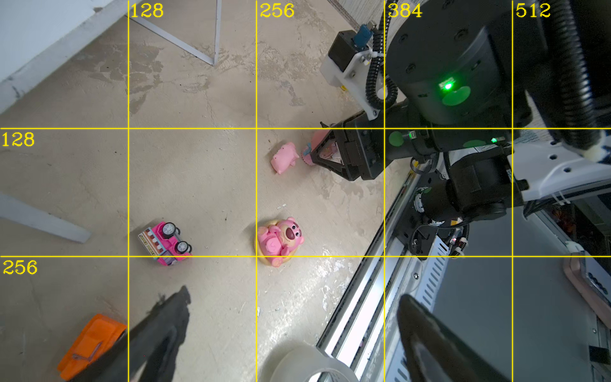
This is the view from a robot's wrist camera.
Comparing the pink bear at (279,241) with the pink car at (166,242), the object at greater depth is the pink bear.
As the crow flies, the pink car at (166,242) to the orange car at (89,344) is 89 mm.
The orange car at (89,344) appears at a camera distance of 176 mm.
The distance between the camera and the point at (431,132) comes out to 196 mm.
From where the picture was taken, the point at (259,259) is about 271 mm away.
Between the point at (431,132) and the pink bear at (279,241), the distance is 191 mm.
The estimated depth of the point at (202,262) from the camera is 252 mm.
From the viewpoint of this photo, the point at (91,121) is 259 mm away.
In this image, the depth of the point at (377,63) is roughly 210 mm.
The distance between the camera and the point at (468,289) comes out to 389 mm.
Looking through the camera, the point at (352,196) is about 366 mm away.
